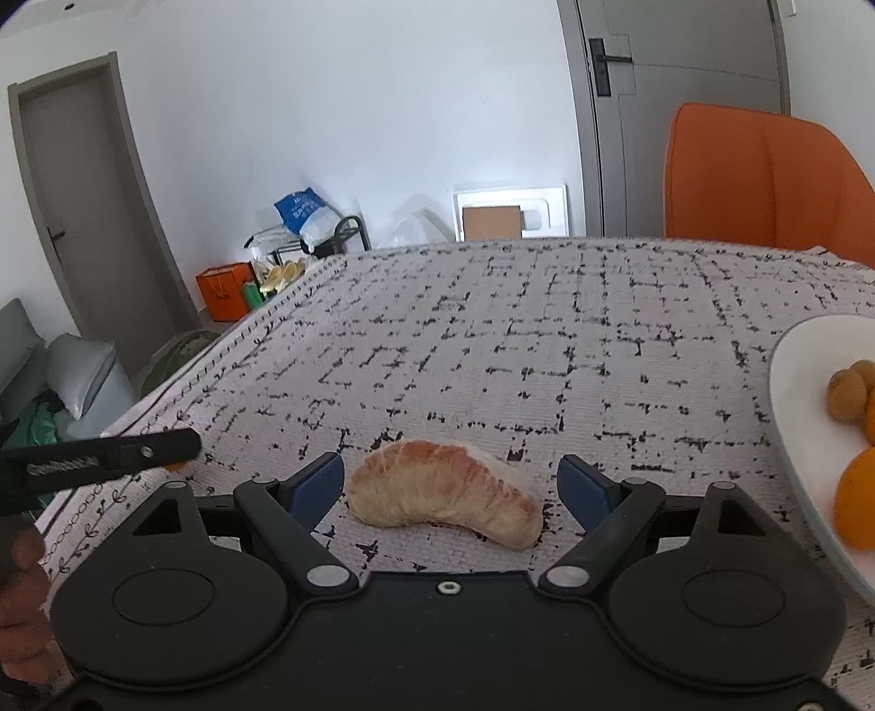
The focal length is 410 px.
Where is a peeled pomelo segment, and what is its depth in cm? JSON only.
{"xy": [446, 492], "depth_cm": 16.2}
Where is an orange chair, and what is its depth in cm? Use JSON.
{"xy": [766, 180], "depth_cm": 47.1}
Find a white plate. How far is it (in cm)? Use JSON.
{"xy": [793, 394], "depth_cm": 14.2}
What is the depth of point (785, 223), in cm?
48.2
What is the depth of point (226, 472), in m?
0.21
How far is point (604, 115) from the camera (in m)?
1.21
